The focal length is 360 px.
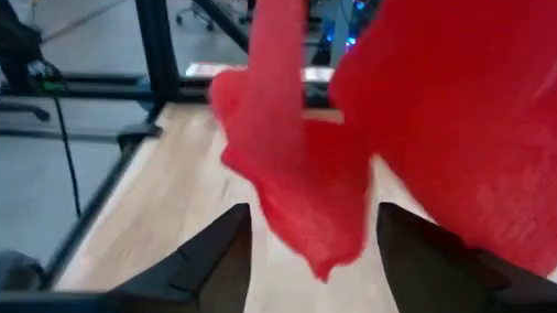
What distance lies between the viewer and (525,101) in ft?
0.235

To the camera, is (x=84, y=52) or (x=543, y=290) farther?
(x=84, y=52)

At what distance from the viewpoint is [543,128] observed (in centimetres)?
7.2

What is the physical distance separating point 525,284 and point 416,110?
4.3 cm

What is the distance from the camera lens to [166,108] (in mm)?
589

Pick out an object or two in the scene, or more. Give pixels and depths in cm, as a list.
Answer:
- bandage [315,231]: 11.1 cm

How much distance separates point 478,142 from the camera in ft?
0.257

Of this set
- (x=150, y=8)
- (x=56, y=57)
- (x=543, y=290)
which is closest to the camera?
(x=543, y=290)

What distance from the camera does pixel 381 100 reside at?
3.61 inches

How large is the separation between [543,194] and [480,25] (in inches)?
1.54

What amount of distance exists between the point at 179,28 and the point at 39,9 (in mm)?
1485

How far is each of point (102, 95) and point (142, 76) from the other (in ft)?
0.238

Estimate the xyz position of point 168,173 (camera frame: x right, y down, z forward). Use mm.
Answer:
(-137, 21, 448)

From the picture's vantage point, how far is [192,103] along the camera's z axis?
60.6 cm

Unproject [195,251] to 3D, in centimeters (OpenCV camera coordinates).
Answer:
(-1.7, 2.0, 7.3)

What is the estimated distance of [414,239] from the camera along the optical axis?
82mm

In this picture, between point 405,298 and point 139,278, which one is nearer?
point 139,278

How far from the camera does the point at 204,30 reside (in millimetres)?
3055
